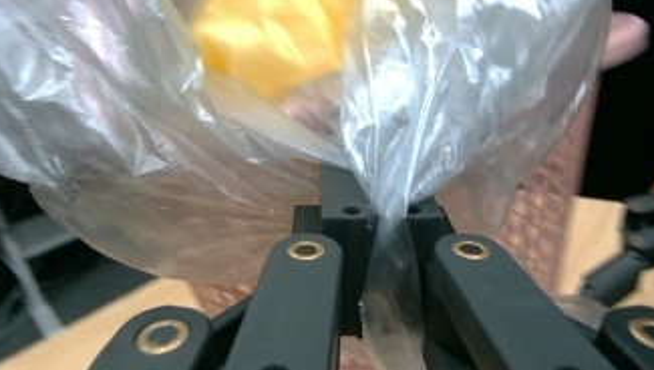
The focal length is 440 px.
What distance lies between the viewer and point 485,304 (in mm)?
63

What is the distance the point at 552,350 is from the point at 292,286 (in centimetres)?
3.6

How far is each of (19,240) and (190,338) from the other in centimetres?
192.3

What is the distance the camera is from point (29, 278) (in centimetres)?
165.9

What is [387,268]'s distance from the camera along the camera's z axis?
0.295 ft

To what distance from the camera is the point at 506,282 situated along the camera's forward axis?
67 millimetres

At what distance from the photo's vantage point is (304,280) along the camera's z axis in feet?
0.223

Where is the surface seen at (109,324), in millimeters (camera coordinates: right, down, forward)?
(-250, 161, 504)

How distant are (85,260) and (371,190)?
2.255 m

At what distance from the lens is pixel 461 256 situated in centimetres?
7.4

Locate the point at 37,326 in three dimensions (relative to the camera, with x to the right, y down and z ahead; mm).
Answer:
(-1089, 533, 1645)

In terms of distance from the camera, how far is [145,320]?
0.063 m

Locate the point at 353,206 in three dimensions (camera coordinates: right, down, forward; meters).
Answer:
(0.005, 0.004, 0.091)

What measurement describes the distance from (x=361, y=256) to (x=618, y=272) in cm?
16.1

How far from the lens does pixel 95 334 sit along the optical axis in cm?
49.0

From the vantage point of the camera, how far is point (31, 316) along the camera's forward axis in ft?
5.611

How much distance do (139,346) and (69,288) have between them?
7.047 feet
